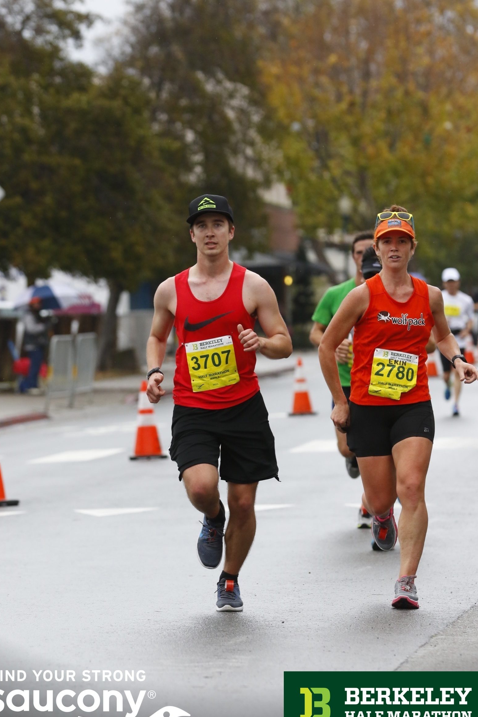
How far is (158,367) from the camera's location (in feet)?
21.3

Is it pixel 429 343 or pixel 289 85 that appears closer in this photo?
pixel 429 343

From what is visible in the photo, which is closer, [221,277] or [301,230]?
[221,277]

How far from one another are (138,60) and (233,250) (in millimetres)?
9517

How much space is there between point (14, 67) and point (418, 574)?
23.5 metres

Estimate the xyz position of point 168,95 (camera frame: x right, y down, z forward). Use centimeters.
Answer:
(-197, -742, 3709)

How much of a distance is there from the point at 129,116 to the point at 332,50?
18337 mm

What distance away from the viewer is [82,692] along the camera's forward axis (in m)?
5.00

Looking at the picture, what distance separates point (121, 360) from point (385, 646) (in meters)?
28.8

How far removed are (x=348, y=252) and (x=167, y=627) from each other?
132ft

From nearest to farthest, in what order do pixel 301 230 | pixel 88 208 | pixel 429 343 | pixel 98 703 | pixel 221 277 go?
pixel 98 703 < pixel 221 277 < pixel 429 343 < pixel 88 208 < pixel 301 230

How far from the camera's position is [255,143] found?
4219cm

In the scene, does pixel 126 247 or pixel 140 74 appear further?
pixel 140 74

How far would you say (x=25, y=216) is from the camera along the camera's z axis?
26.3 m

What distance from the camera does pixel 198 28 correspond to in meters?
37.8

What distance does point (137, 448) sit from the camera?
14.4 m

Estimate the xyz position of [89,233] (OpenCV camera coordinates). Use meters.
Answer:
(-3.11, -2.60, 27.42)

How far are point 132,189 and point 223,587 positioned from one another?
22.9 meters

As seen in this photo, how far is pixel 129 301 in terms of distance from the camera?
196 ft

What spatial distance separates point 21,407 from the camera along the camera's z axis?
902 inches

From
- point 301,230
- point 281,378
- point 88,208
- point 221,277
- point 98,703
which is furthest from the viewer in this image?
point 301,230

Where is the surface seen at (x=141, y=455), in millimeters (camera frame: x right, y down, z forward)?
(-1058, 1055, 14358)

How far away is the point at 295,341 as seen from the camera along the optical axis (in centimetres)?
5116
